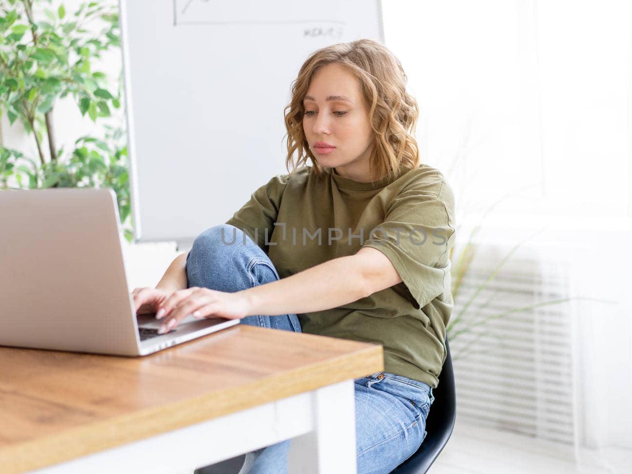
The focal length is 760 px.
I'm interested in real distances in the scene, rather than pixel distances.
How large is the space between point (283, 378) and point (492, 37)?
6.34 feet

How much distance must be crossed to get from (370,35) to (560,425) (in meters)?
1.28

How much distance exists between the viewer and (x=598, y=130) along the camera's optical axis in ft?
7.01

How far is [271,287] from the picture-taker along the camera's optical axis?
1.08 meters

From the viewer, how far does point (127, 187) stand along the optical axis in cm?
271

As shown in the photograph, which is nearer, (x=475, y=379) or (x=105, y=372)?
(x=105, y=372)

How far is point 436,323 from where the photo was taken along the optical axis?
4.43 feet

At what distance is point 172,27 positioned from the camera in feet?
6.90

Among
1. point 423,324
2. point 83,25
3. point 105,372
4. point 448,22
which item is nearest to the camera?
point 105,372

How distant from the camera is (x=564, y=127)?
223 cm

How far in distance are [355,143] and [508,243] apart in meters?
1.10

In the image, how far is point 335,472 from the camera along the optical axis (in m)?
0.79

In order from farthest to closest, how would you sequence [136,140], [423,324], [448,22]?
[448,22]
[136,140]
[423,324]

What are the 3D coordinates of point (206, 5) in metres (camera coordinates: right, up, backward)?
(-0.30, 0.64, -2.11)

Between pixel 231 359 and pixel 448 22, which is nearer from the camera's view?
pixel 231 359

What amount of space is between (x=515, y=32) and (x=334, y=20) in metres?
0.60

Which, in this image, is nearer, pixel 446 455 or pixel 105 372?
pixel 105 372

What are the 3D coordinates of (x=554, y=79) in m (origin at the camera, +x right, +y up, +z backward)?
(0.70, 0.46, -2.23)

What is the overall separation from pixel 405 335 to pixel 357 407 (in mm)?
196

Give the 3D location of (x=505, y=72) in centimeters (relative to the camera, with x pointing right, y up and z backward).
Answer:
(59, 52, -237)

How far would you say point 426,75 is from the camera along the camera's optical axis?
8.36 ft

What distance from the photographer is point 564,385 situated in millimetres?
2252

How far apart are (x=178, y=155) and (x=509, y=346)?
119 cm
